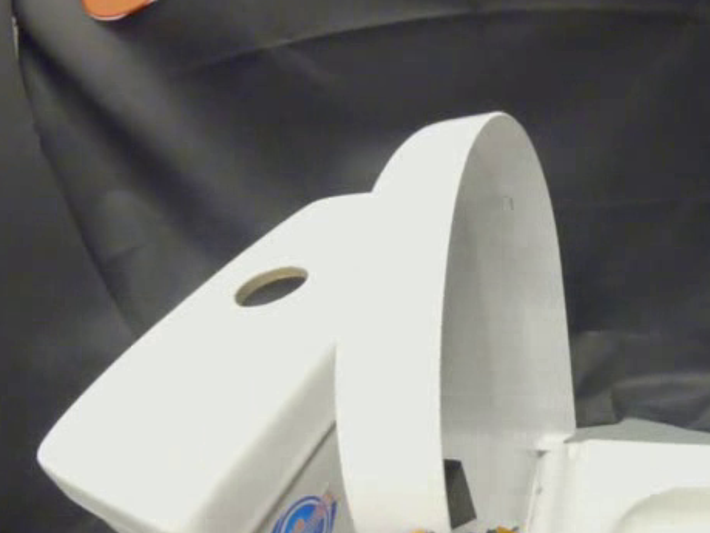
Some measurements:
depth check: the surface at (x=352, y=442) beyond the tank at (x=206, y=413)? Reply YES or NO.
NO
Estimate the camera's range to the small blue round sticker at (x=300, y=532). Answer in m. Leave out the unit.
0.205
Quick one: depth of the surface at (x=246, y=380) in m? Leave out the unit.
0.230
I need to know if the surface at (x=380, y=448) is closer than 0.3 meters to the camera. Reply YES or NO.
YES
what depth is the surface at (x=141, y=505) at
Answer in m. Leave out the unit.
0.168
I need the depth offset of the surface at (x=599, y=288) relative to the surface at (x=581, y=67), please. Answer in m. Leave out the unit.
0.219
